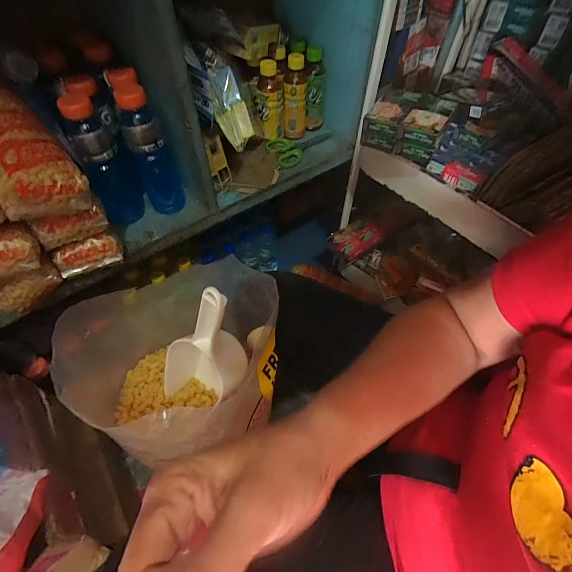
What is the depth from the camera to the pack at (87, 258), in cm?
46.2
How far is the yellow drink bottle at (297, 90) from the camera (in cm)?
64.3
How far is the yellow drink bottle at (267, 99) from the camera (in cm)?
62.3
